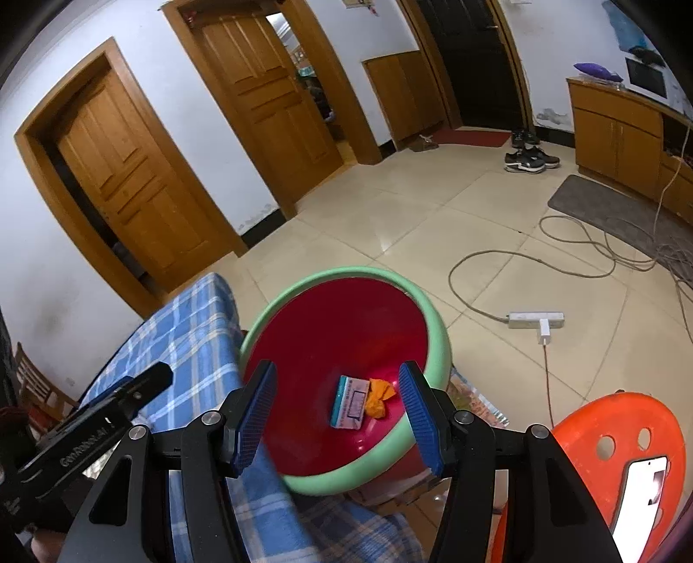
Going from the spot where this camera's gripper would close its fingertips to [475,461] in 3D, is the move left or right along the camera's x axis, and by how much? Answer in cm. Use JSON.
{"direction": "right", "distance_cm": 3.5}

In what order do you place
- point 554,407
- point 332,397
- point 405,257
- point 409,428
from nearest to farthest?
point 409,428, point 332,397, point 554,407, point 405,257

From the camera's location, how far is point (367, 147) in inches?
78.76

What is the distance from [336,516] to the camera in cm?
19.3

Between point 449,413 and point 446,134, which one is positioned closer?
point 449,413

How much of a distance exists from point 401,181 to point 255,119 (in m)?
1.198

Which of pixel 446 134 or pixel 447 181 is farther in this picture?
pixel 446 134

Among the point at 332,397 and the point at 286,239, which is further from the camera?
the point at 286,239

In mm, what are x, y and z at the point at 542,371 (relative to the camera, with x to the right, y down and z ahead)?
(551, 204, 557)

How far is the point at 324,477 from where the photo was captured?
0.518 feet

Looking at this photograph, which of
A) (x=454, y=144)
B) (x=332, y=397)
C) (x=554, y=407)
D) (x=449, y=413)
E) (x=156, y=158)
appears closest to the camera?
(x=449, y=413)

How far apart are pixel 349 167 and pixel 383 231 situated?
4.118 feet

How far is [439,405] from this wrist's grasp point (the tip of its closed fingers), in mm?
58

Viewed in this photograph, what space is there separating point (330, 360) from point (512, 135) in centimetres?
215.6

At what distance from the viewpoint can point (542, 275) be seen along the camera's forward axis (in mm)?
746

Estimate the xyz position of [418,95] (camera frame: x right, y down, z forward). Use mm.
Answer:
(706, -1823, 1848)

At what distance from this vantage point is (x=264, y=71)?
151.6 centimetres

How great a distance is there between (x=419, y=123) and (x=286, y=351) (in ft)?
8.139

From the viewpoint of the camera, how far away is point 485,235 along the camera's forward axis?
994 millimetres

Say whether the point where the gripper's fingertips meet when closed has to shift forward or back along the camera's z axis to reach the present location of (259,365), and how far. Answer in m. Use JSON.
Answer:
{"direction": "back", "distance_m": 0.021}

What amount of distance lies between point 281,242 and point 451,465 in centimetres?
174.0

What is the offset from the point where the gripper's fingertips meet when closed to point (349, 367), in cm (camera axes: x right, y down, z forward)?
(1.3, 8.0, 29.9)

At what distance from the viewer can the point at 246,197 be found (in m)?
1.676

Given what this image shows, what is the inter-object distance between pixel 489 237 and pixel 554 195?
0.529 metres

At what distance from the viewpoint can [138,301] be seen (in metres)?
1.574

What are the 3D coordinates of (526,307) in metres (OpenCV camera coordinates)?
(0.595, 0.034, 0.706)

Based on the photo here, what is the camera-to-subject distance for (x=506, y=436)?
0.066 meters
